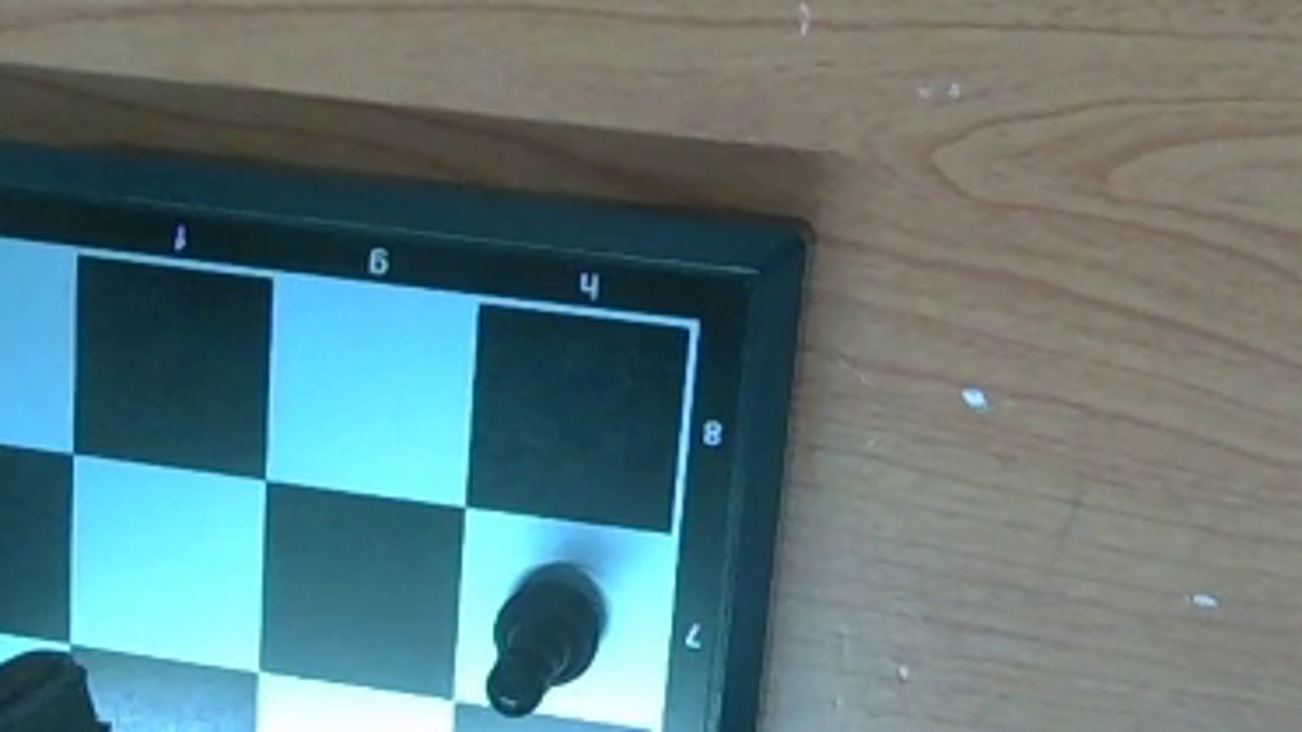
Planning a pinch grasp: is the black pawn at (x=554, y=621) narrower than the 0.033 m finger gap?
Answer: yes
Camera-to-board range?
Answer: 0.209 m
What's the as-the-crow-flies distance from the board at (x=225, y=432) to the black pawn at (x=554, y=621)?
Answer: 0.058 m
